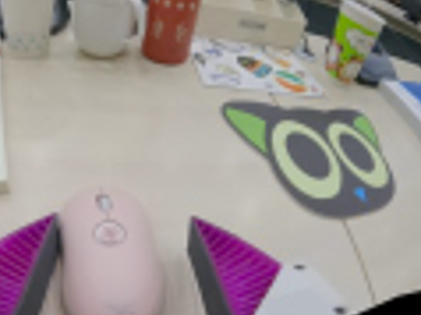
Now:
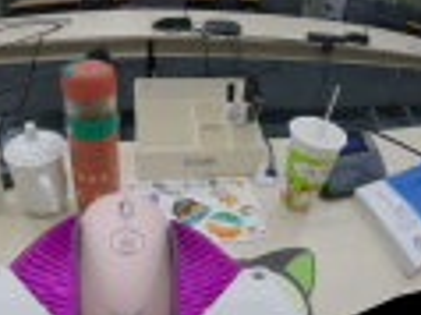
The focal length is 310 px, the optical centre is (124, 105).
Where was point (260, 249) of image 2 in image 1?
[327, 104]
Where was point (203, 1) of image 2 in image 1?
out of view
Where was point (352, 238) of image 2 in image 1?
[389, 116]
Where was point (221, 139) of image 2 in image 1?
[269, 9]
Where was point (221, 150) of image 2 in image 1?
[272, 16]
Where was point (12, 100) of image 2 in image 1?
out of view
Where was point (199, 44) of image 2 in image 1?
out of view
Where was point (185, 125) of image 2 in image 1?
out of view
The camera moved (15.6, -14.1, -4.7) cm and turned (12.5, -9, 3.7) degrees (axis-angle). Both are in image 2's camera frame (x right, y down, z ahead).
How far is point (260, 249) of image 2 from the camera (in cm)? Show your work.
Same point in image 1: (327, 104)
Lens distortion: too large to triangulate
Depth ≈ 35.7 cm
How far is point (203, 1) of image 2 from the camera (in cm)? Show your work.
Same point in image 1: out of view, so can't triangulate
Depth ≈ 331.9 cm
